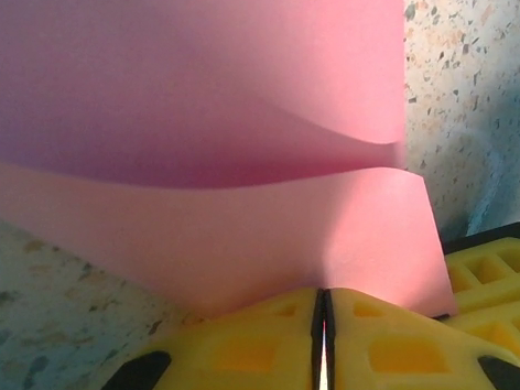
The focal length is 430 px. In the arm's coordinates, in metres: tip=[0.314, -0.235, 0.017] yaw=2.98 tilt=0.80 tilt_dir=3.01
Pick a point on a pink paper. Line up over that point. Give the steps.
Pink paper: pixel (219, 250)
Going straight down, the gripper lands at: (301, 291)
Gap right in the image ≈ -0.020 m
Gap up in the image ≈ 0.024 m
Image right, in the arm's axes = (cos(yaw), sin(yaw)) = (cos(2.98), sin(2.98)) = (-0.987, 0.161)
Image up, in the arm's axes = (-sin(yaw), cos(yaw)) = (-0.161, -0.987)
Move = gap right × image right + gap up × image up = -0.020 × (-0.987, 0.161) + 0.024 × (-0.161, -0.987) = (0.016, -0.027) m
Goal = tip + move = (0.314, -0.235) + (0.016, -0.027) = (0.330, -0.262) m
Distance to move = √(0.016² + (-0.027)²) = 0.031 m
Lined up before moving (within 0.02 m)? 0.031 ≥ 0.02, so no
